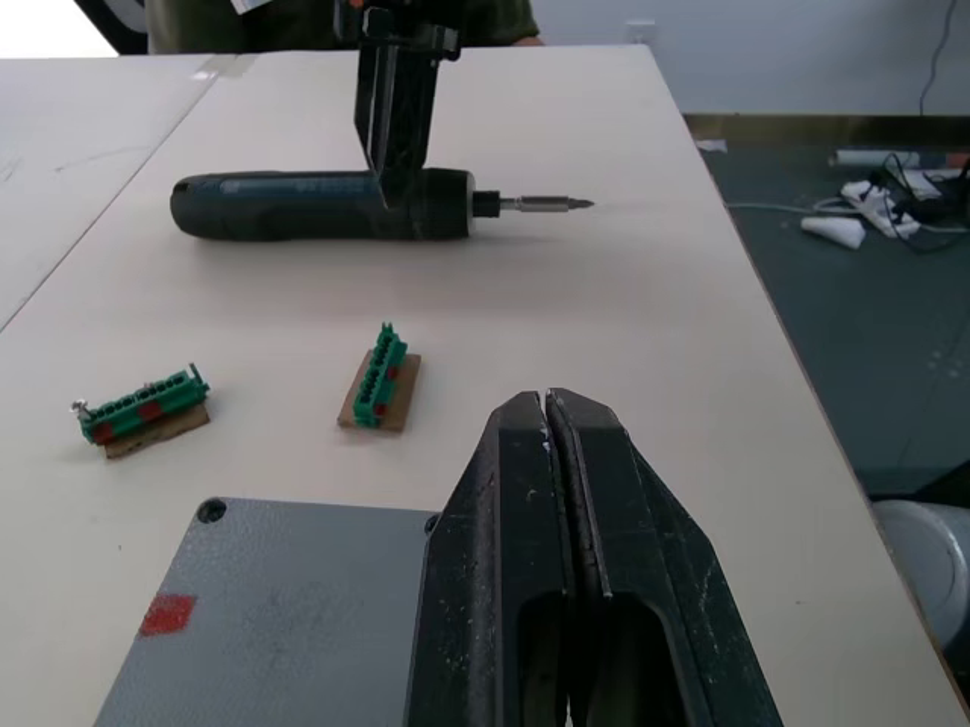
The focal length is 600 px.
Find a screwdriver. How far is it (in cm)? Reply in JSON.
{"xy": [244, 205], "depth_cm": 29.9}
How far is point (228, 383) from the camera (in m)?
0.24
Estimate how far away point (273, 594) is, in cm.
12.8
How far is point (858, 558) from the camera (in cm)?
18.1
